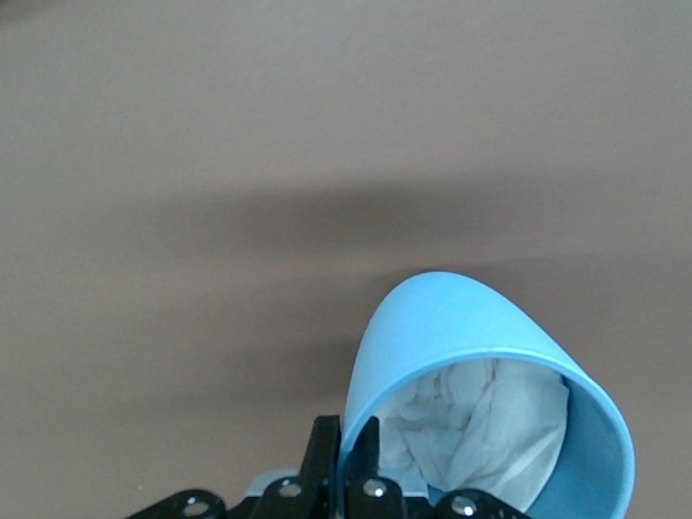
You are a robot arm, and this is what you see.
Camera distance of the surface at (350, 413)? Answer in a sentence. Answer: The estimated depth of the surface at (350, 413) from the camera is 148 millimetres.
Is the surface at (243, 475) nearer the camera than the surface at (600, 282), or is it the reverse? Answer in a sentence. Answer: Out of the surface at (243, 475) and the surface at (600, 282), closest to the camera is the surface at (600, 282).
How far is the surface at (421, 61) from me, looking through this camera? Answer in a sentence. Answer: The range from the camera to the surface at (421, 61) is 230 millimetres.
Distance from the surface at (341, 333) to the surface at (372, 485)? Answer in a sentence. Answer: The vector from the surface at (372, 485) to the surface at (341, 333) has a length of 149 millimetres.
